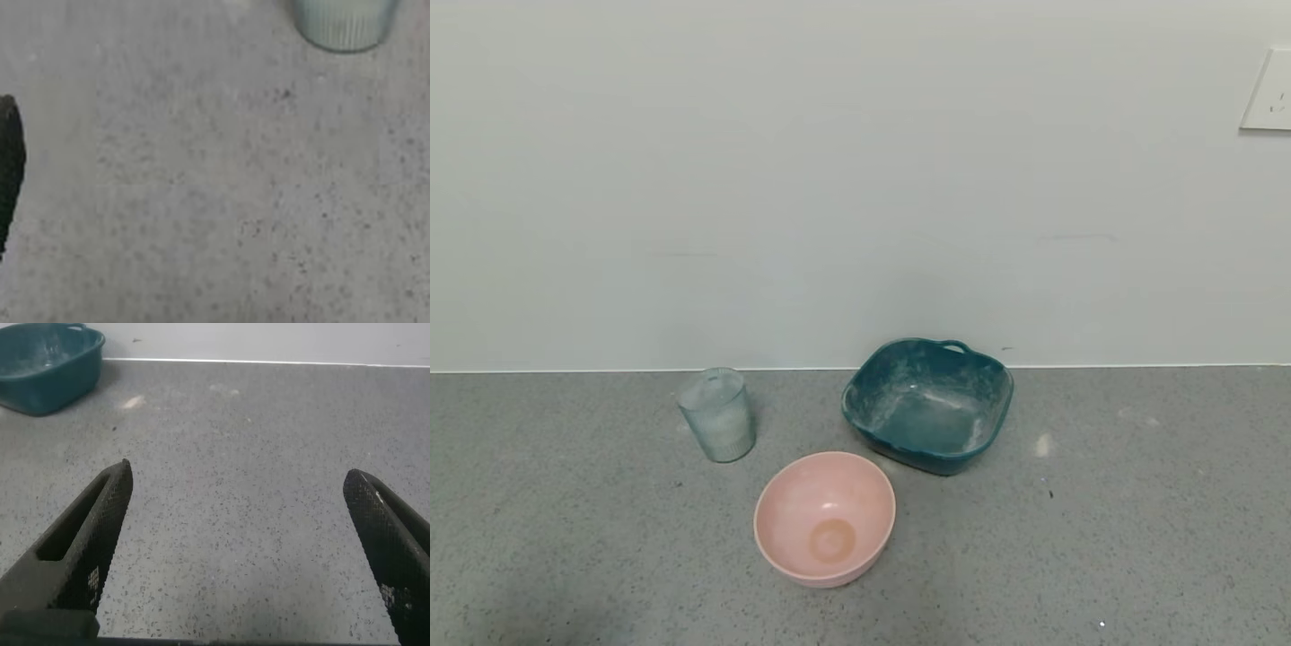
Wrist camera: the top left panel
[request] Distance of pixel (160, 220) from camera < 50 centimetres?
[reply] yes
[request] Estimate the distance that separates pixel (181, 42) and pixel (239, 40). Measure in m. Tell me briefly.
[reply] Pixel (181, 42) and pixel (239, 40) sit about 0.043 metres from each other.
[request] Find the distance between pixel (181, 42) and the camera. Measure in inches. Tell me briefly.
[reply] From where the picture was taken, pixel (181, 42) is about 20.4 inches away.
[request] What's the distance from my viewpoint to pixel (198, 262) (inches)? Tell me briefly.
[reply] In this image, the depth of pixel (198, 262) is roughly 16.3 inches.
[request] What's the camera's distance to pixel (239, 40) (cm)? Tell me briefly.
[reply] Relative to the camera, pixel (239, 40) sits at a depth of 51.4 centimetres.
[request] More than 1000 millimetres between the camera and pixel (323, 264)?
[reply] no
